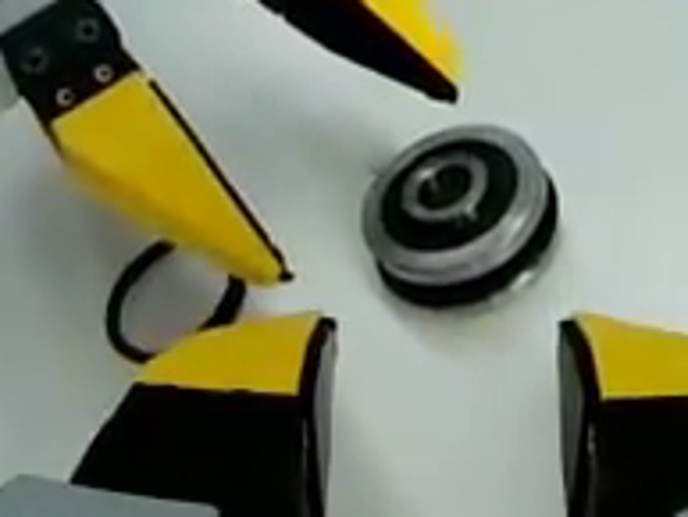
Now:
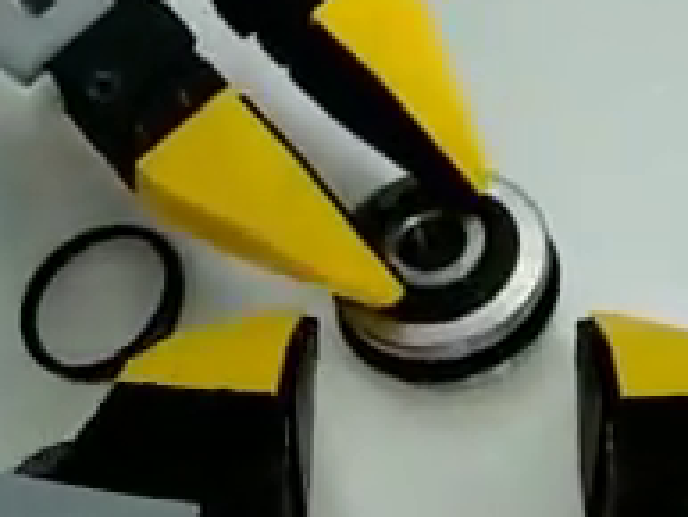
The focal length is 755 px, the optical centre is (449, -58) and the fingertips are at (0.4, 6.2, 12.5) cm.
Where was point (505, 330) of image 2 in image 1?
[510, 249]
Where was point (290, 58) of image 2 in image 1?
[283, 4]
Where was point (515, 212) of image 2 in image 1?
[513, 154]
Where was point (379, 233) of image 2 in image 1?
[396, 188]
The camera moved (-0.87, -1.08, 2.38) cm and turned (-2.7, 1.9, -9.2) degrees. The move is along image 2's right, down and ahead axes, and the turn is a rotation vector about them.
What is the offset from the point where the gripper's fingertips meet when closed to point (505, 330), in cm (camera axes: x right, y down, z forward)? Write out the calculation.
In image 1: (510, 249)
Lens distortion: too large to triangulate
Depth by eye ≈ 11.6 cm
Right of the camera ≈ 1.0 cm
Down from the camera ≈ 6.6 cm
From the fingertips = (right, down, depth) - fingertips = (1.0, 6.6, 11.6) - (0.4, 6.2, 12.5) = (0.6, 0.4, -0.9) cm
Would closing now pinch that exact spot? yes
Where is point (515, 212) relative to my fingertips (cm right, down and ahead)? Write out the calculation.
In image 1: (513, 154)
Lens distortion: small
Without the rotation = (513, 154) rotated by (2.7, -1.9, 9.2) degrees = (456, 121)
Shift in y = 121 - 212 = -91 px
Pixels from centre = 121 - (-58) = 179 px
Depth = (focal length * move down - pixels from centre * move ahead) / shift = (755 * (-1.08) - 179 * 2.38) / (-91) = (-815.4 - 426.02) / (-91) = -1241.42 / (-91) = 13.6 cm
Right of the camera ≈ 1.2 cm
Down from the camera ≈ 5.1 cm
From the fingertips = (right, down, depth) - fingertips = (1.2, 5.1, 13.6) - (0.4, 6.2, 12.5) = (0.8, -1.1, 1.1) cm
Would closing now pinch that exact spot? maybe
